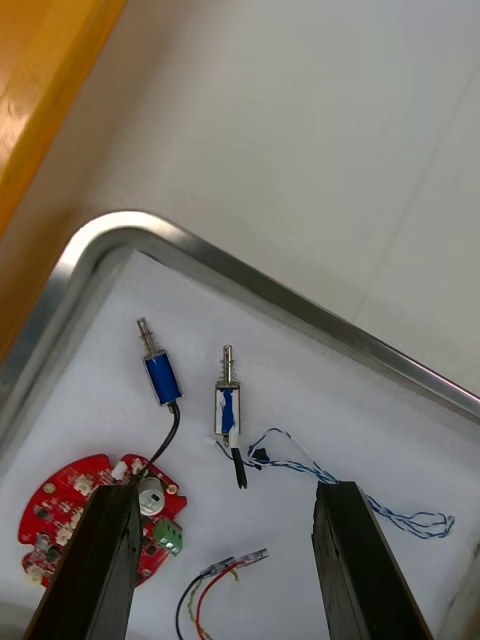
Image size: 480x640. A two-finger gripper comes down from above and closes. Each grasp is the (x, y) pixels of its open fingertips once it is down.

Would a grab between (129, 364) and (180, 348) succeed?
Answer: Yes

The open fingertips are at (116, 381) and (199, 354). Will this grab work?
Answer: Yes

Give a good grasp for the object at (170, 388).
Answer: [[129, 384], [191, 362]]

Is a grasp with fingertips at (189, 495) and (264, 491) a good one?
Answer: No

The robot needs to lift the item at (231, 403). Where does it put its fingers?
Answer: [[198, 422], [257, 420]]

